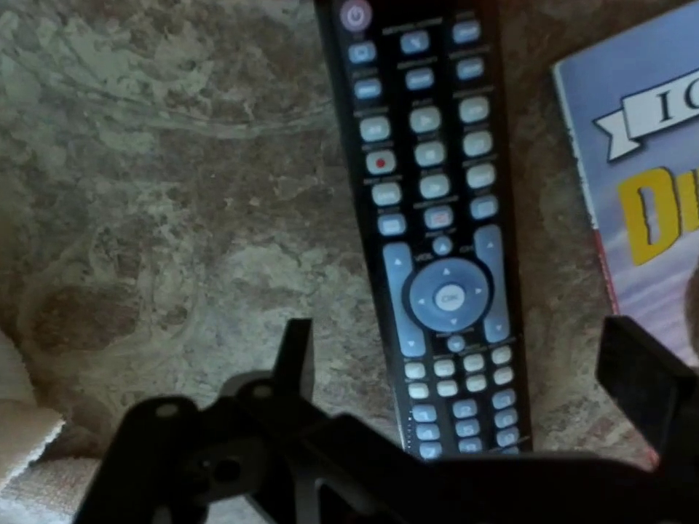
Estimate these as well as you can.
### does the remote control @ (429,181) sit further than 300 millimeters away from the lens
no

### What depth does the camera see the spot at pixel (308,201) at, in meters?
That's 0.181 meters.

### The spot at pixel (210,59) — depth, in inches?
It's roughly 6.4 inches from the lens.

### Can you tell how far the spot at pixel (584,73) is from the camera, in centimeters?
16.3 centimeters, roughly.

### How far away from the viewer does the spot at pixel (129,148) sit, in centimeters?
I'd say 17.3 centimeters.

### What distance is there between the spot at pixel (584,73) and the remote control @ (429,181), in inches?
2.4 inches

